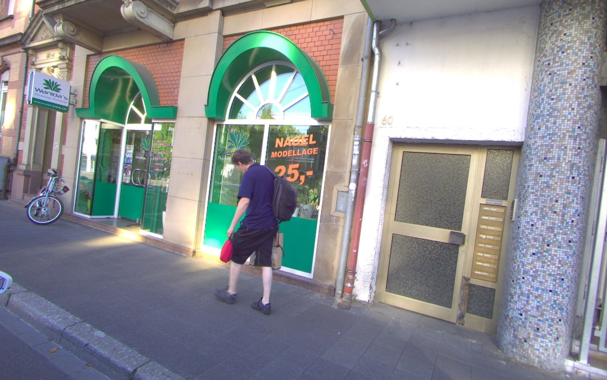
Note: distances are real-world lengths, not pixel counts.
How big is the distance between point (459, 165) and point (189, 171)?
14.4 ft

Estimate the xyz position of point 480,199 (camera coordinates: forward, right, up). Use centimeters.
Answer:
(389, 219, 0)

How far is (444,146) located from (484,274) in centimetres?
163

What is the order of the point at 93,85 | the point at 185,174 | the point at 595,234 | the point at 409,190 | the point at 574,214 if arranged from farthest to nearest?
1. the point at 93,85
2. the point at 185,174
3. the point at 409,190
4. the point at 595,234
5. the point at 574,214

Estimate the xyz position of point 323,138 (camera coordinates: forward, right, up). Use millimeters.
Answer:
(10782, 647, 2002)

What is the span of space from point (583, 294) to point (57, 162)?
10.7 m

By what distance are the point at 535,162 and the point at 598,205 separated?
0.80 metres

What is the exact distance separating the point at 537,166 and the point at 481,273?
4.55 ft

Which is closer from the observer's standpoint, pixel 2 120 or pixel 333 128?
pixel 333 128

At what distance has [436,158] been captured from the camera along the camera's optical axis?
13.6 ft

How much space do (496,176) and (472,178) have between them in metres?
0.26

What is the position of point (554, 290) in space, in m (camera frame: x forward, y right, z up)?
(2.96, 2.37, -0.84)

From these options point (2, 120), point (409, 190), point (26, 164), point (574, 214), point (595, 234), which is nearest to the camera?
point (574, 214)

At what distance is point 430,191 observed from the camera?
4.16m

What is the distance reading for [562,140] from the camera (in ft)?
9.84

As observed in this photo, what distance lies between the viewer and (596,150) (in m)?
3.10

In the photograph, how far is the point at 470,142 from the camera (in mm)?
3811

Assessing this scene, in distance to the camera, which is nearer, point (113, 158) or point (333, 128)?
point (333, 128)

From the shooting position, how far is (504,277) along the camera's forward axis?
373 cm

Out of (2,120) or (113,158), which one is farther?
(2,120)

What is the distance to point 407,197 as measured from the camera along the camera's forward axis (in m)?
4.28

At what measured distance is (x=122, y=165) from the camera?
25.4 feet

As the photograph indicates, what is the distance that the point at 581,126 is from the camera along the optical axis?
2.94 m
